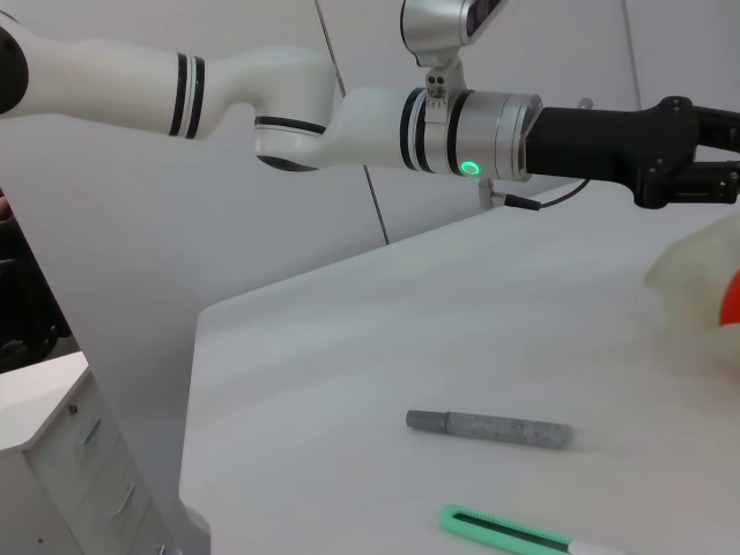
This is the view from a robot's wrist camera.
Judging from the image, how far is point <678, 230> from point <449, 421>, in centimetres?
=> 36.4 cm
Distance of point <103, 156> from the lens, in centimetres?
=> 81.3 cm
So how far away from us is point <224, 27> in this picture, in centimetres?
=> 81.0 cm
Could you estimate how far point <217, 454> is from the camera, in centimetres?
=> 53.8 cm
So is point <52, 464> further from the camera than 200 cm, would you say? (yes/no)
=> No
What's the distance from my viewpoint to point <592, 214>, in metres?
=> 0.804 m
